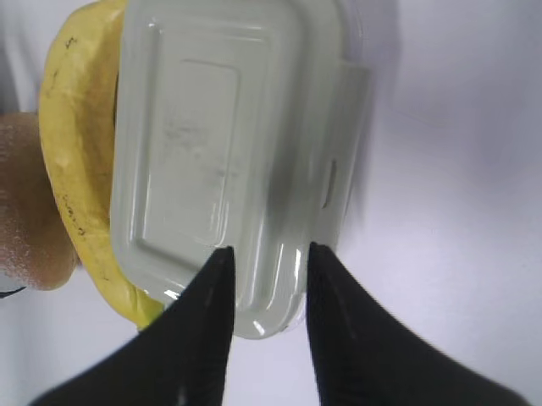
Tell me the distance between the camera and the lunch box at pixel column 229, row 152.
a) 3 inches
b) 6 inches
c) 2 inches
b)
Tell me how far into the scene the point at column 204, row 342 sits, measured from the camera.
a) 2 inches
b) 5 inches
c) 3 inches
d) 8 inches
c)
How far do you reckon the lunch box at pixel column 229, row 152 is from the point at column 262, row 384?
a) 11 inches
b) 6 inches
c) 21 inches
b)
